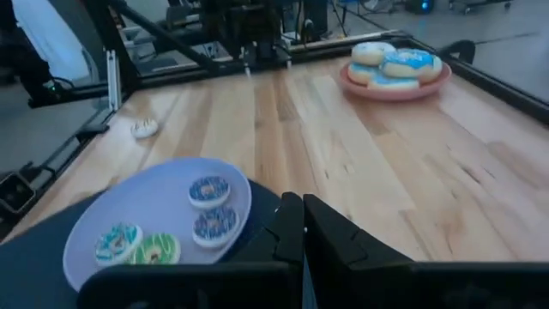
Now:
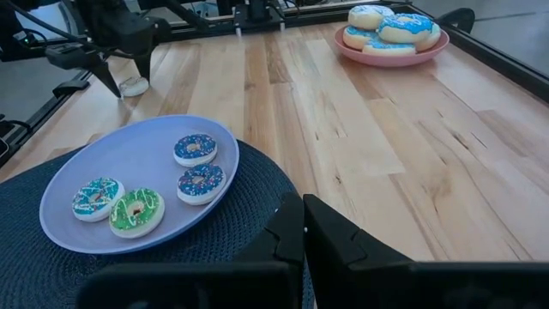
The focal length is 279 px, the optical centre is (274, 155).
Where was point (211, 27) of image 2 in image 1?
[221, 67]
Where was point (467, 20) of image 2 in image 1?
[468, 50]
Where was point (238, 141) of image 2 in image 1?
[250, 181]
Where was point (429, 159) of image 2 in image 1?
[439, 194]
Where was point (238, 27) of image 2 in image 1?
[247, 67]
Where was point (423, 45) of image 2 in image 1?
[426, 78]
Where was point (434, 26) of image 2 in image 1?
[435, 59]
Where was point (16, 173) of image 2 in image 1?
[42, 218]
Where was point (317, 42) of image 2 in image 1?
[323, 78]
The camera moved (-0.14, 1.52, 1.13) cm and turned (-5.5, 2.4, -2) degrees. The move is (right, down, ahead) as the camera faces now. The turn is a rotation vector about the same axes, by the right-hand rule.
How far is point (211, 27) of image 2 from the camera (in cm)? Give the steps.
Match in image 1: (221, 67)
Lens distortion: small
Without the rotation = (221, 67) rotated by (5.5, -2.4, 2) degrees = (210, 33)
Disparity in y = 33 - 27 = 6 px, too small to triangulate
Depth ~ 66.9 cm
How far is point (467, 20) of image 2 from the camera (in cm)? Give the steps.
Match in image 1: (468, 50)
Lens distortion: small
Without the rotation = (468, 50) rotated by (5.5, -2.4, 2) degrees = (462, 29)
Disparity in y = 29 - 20 = 9 px, too small to triangulate
Depth ~ 56.1 cm
